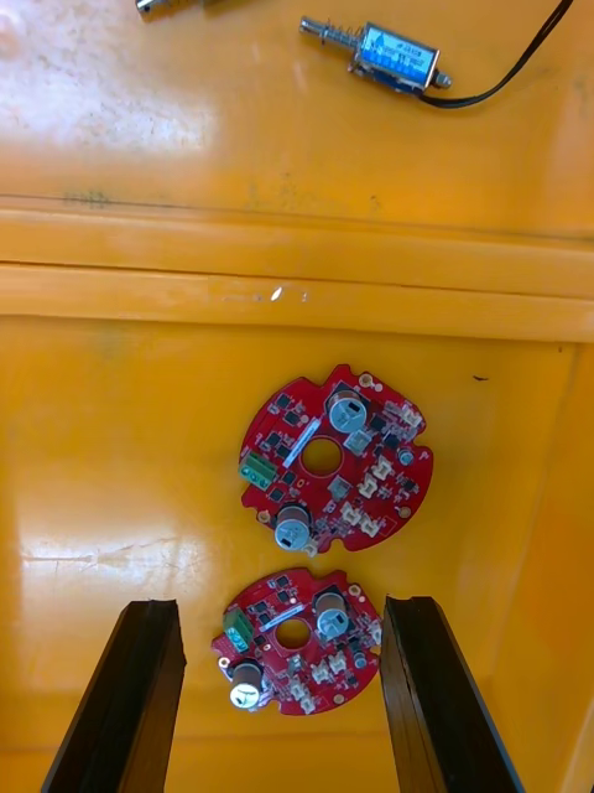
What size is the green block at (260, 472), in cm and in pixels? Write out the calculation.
Physical size ≈ 1.7 cm
Opposite edges: (241, 461), (273, 480)
Size in pixels = √((273 − 241)² + (480 − 461)²) = 37 px
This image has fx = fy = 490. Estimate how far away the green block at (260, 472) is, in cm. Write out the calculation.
Depth = focal length × physical size ÷ size in pixels = 490 × 1.7 ÷ 37 = 22.5 cm
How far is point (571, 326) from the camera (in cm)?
16.3
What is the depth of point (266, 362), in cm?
22.4
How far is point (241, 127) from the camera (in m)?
0.194
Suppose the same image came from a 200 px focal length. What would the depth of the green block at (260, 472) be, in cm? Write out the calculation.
Depth = focal length × physical size ÷ size in pixels = 200 × 1.7 ÷ 37 = 9.2 cm
